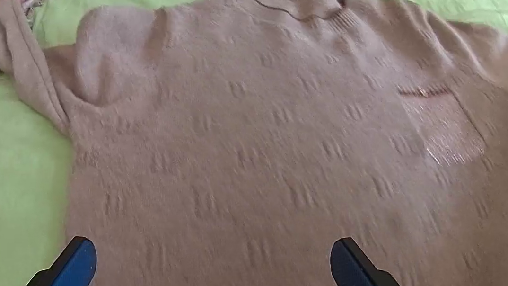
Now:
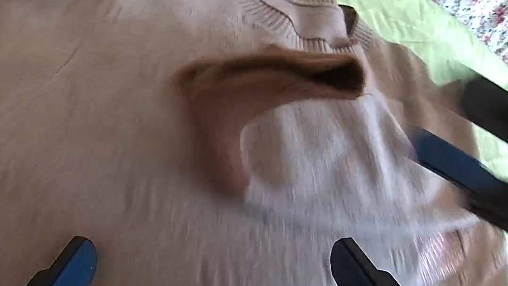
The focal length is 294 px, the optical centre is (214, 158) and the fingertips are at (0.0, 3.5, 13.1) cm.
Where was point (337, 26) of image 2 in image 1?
[326, 2]
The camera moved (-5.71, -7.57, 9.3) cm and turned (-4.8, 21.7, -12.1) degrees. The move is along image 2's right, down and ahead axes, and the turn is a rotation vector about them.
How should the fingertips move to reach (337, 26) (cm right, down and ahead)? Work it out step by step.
Same point in image 1: (326, 2)
Lens distortion: too large to triangulate
Depth by eye ≈ 24.9 cm
Right of the camera ≈ 12.0 cm
Down from the camera ≈ -12.9 cm
Offset = (right, down, depth) - fingertips = (12.0, -12.9, 24.9) - (0.0, 3.5, 13.1) = (12.0, -16.4, 11.8) cm
Between the fingers? no
